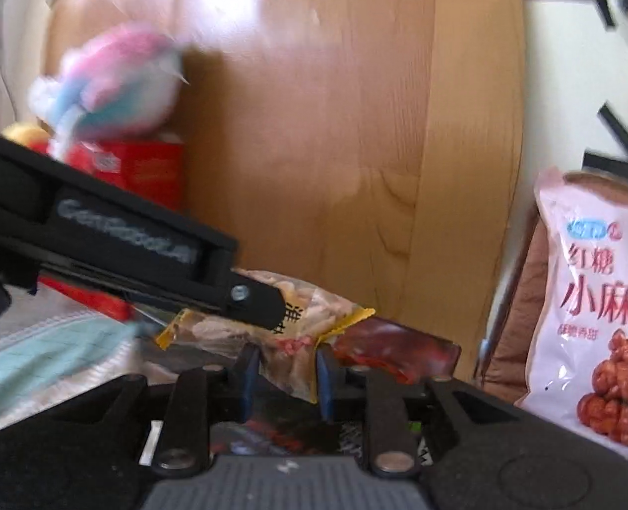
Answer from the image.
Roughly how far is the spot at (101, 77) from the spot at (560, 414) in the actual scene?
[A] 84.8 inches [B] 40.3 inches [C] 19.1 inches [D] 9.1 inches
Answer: C
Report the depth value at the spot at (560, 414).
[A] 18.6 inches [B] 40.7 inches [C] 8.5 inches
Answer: C
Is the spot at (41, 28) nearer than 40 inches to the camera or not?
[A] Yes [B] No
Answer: A
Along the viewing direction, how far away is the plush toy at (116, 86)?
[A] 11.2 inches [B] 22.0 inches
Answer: A
